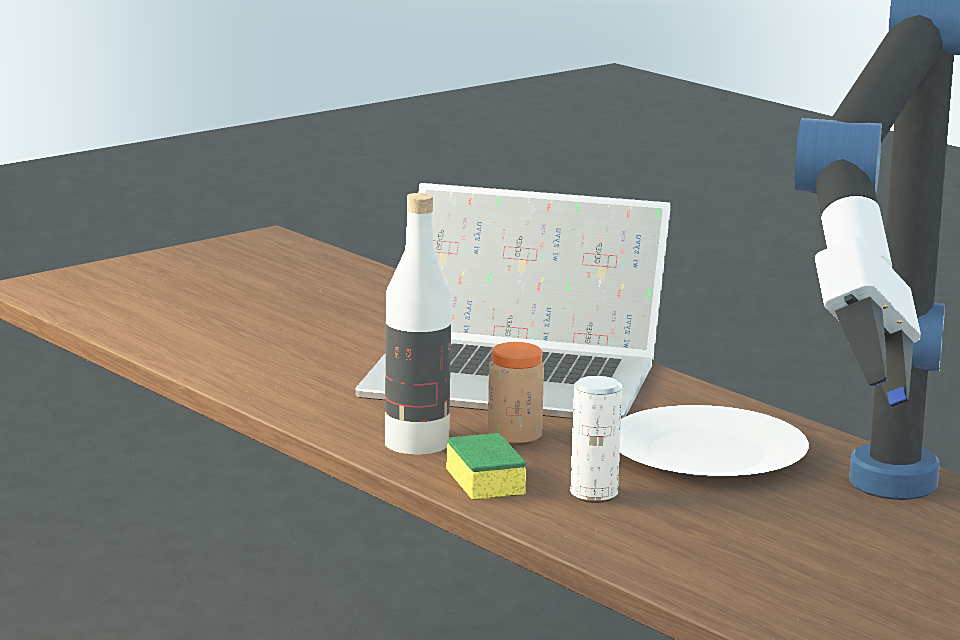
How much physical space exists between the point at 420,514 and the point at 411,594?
1.892 meters

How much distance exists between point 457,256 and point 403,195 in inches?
163.23

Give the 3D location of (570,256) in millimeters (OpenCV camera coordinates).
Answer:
(119, -83, 3210)

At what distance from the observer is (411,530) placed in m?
4.900

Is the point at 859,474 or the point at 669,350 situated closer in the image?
the point at 859,474

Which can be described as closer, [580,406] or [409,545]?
[580,406]

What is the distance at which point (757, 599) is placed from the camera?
248.0 cm

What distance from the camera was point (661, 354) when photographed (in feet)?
19.643

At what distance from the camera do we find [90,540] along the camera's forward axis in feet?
15.810

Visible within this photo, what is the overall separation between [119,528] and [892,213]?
2.546m

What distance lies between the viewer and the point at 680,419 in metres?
2.947

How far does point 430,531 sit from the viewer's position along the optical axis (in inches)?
192.81

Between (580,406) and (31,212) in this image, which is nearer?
(580,406)

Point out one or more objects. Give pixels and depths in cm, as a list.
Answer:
- plate (710,440): 290.3 cm
- sponge (486,466): 271.1 cm

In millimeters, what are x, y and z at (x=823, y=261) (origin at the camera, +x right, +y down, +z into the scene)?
(338, -58, 2408)

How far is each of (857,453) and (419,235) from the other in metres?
0.557

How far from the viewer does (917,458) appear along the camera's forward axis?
2.760m

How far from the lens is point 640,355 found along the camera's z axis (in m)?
3.169
